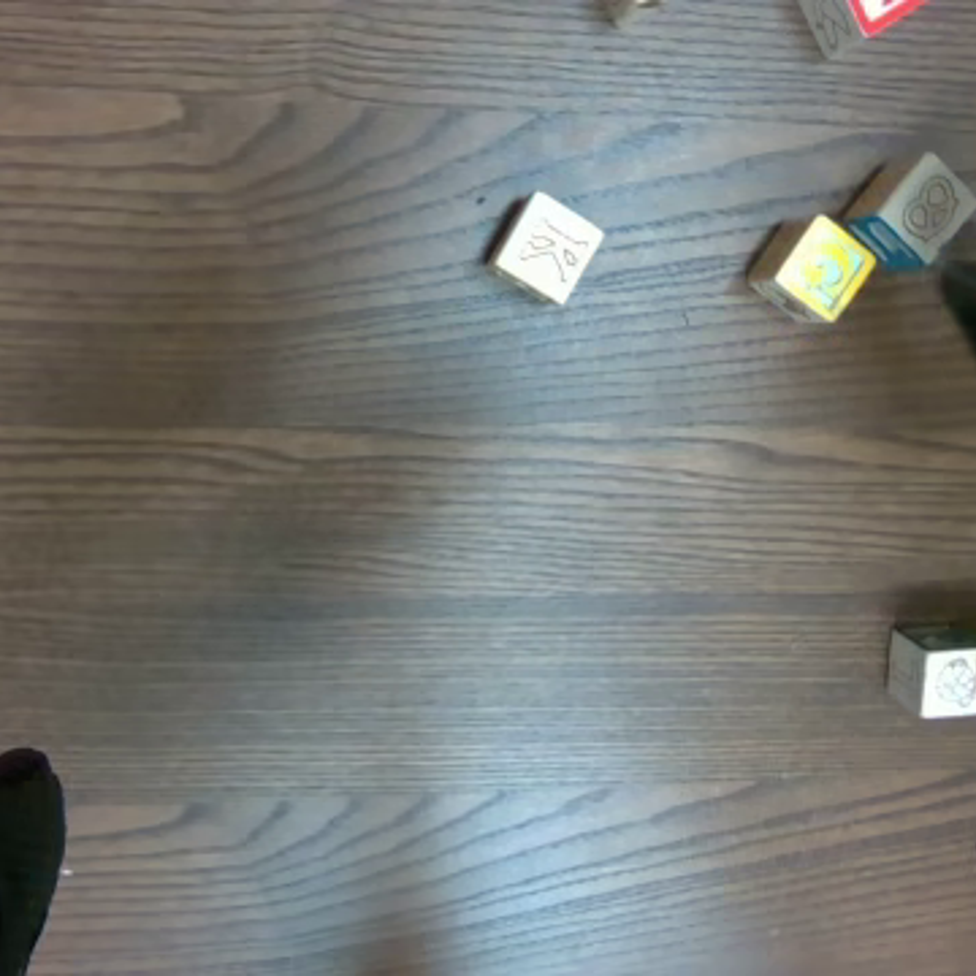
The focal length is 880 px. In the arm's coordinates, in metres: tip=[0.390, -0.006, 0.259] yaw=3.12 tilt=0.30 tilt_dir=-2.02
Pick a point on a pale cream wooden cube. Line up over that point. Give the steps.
Pale cream wooden cube: at (551, 242)
Spot straight below the gripper: (424, 452)
Gap right in the image ≈ 0.044 m
Gap up in the image ≈ 0.080 m
Image right, in the arm's axes = (cos(yaw), sin(yaw)) = (cos(3.12), sin(3.12)) = (-1.000, 0.022)
Image up, in the arm's axes = (-sin(yaw), cos(yaw)) = (-0.022, -1.000)
Move = gap right · image right + gap up · image up = 0.044 · (-1.000, 0.022) + 0.080 · (-0.022, -1.000) = (-0.046, -0.079) m
New position = tip + move = (0.390, -0.006) + (-0.046, -0.079) = (0.344, -0.085) m
Distance to move = √((-0.046)² + (-0.079)²) = 0.091 m
Lined up before moving (within 0.02 m)? 0.091 ≥ 0.02, so no
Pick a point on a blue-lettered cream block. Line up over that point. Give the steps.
Blue-lettered cream block: at (915, 207)
Spot straight below the gripper: (424, 452)
Gap right in the image ≈ 0.181 m
Gap up in the image ≈ 0.096 m
Image right, in the arm's axes = (cos(yaw), sin(yaw)) = (cos(3.12), sin(3.12)) = (-1.000, 0.022)
Image up, in the arm's axes = (-sin(yaw), cos(yaw)) = (-0.022, -1.000)
Move = gap right · image right + gap up · image up = 0.181 · (-1.000, 0.022) + 0.096 · (-0.022, -1.000) = (-0.183, -0.092) m
New position = tip + move = (0.390, -0.006) + (-0.183, -0.092) = (0.207, -0.098) m
Distance to move = √((-0.183)² + (-0.092)²) = 0.205 m
Lined up before moving (within 0.02 m)? 0.205 ≥ 0.02, so no
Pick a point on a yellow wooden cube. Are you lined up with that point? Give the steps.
Yellow wooden cube: at (811, 272)
Spot straight below the gripper: (424, 452)
Gap right in the image ≈ 0.142 m
Gap up in the image ≈ 0.071 m
Image right, in the arm's axes = (cos(yaw), sin(yaw)) = (cos(3.12), sin(3.12)) = (-1.000, 0.022)
Image up, in the arm's axes = (-sin(yaw), cos(yaw)) = (-0.022, -1.000)
Move = gap right · image right + gap up · image up = 0.142 · (-1.000, 0.022) + 0.071 · (-0.022, -1.000) = (-0.144, -0.068) m
New position = tip + move = (0.390, -0.006) + (-0.144, -0.068) = (0.246, -0.074) m
Distance to move = √((-0.144)² + (-0.068)²) = 0.159 m
Lined up (within 0.02 m)? 0.159 ≥ 0.02, so no
